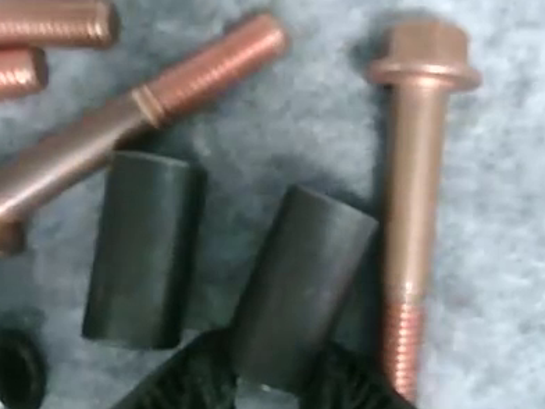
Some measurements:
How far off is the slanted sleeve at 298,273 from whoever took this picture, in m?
0.113 metres.
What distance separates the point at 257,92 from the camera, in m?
0.126 metres.
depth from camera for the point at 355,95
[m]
0.124 metres.
